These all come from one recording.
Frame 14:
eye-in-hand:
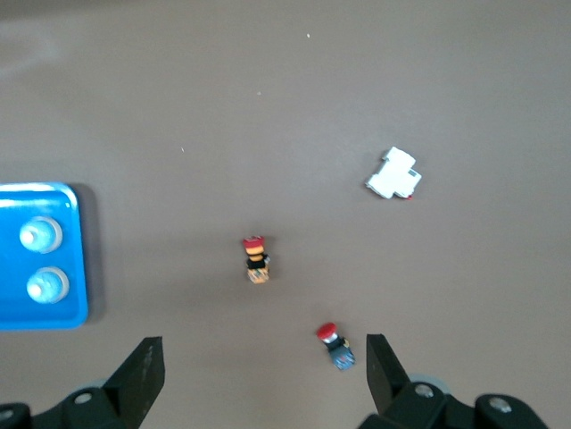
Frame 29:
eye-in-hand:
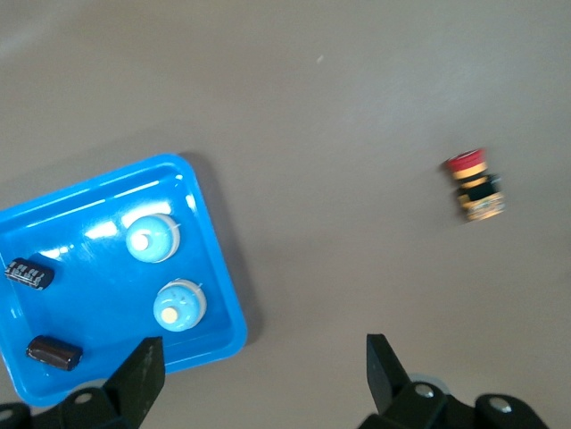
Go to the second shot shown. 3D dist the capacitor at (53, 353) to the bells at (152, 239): 214 mm
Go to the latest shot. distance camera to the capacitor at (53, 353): 452 mm
